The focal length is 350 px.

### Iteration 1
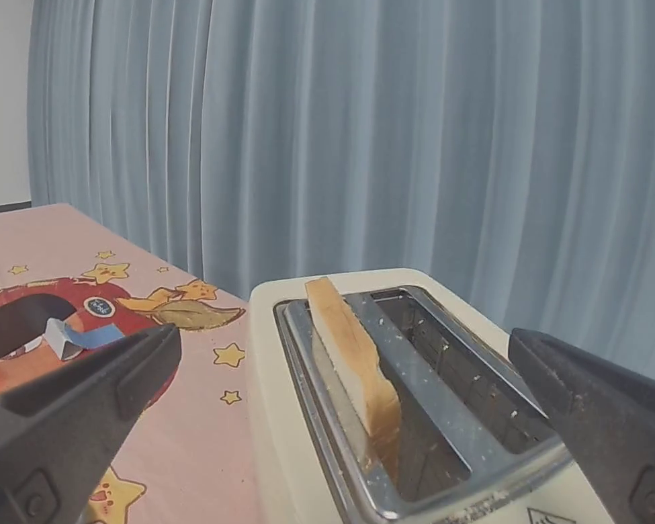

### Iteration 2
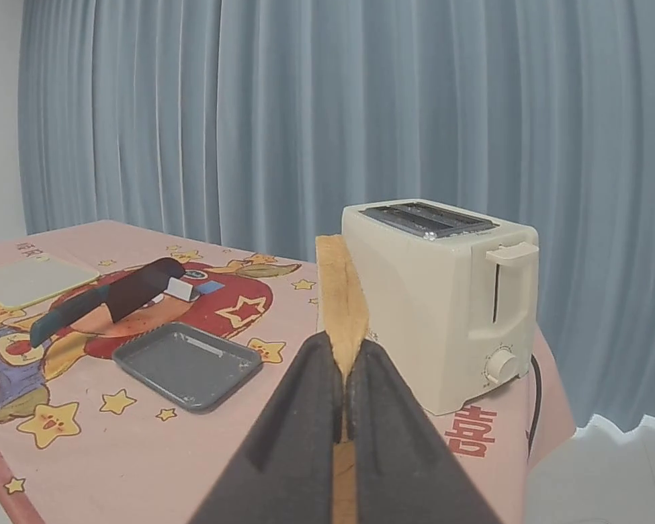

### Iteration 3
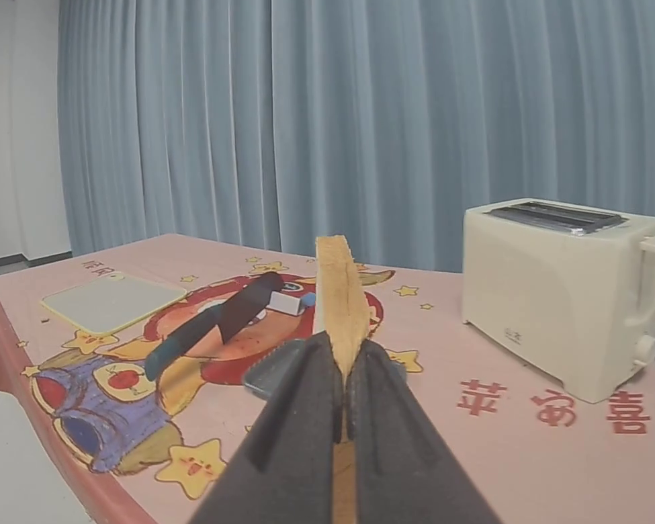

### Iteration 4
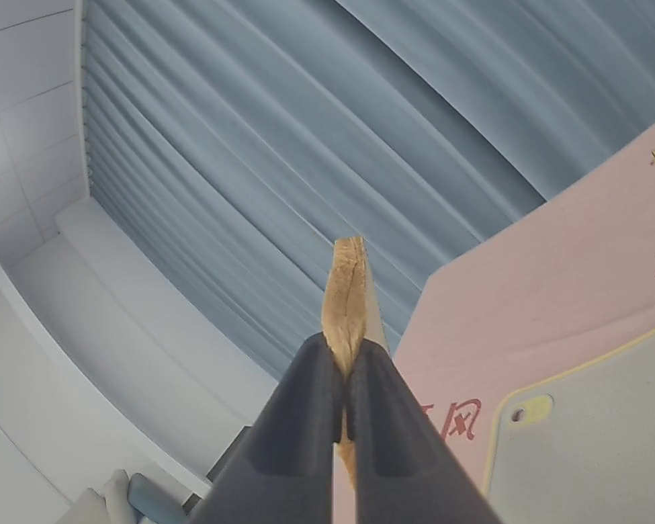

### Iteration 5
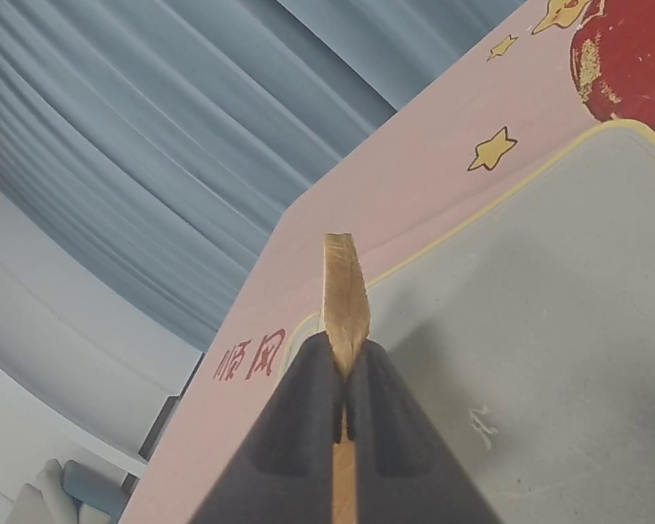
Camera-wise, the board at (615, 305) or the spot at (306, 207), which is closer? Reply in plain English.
Depth-wise, of the board at (615, 305) and the spot at (306, 207), the nearer is the board at (615, 305).

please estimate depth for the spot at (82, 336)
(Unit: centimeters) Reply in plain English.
From the look of it, the spot at (82, 336) is 283.4 cm from the camera.

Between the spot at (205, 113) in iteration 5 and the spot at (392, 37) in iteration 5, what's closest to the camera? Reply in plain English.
Between the spot at (205, 113) in iteration 5 and the spot at (392, 37) in iteration 5, the lens is nearest to the spot at (392, 37) in iteration 5.

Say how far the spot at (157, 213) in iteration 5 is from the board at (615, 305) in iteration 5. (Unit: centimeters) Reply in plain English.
Measured point to point, the spot at (157, 213) in iteration 5 and the board at (615, 305) in iteration 5 are 191.3 cm apart.

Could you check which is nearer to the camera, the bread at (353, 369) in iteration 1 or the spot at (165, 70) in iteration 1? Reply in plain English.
Looking at the bread at (353, 369) in iteration 1 and the spot at (165, 70) in iteration 1, the camera sits closer to the bread at (353, 369) in iteration 1.

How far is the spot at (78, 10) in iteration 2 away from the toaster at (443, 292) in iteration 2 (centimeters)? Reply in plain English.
A string stretched from the spot at (78, 10) in iteration 2 to the toaster at (443, 292) in iteration 2 would measure 285.8 cm.

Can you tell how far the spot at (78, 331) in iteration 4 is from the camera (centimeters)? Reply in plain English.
The photo places the spot at (78, 331) in iteration 4 at a depth of 300.0 cm.

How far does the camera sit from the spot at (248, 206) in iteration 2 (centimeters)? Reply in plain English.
From the lens, the spot at (248, 206) in iteration 2 is about 138.9 cm away.

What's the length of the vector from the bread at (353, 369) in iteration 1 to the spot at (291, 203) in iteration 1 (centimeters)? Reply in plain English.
As the crow flies, the bread at (353, 369) in iteration 1 to the spot at (291, 203) in iteration 1 is 100.1 cm.

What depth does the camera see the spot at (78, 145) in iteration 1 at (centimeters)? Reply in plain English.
The depth at the spot at (78, 145) in iteration 1 is 188.0 cm.

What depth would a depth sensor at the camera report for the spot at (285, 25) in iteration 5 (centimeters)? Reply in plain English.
The camera's distance to the spot at (285, 25) in iteration 5 comes out to 77.7 cm.

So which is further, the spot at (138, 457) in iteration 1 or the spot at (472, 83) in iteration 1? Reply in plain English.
Ranking the spot at (138, 457) in iteration 1 and the spot at (472, 83) in iteration 1 by depth, the farther comes out as the spot at (472, 83) in iteration 1.

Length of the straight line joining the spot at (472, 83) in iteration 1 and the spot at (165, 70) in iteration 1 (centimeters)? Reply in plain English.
The estimated distance from the spot at (165, 70) in iteration 1 to the spot at (472, 83) in iteration 1 is 117.6 cm.

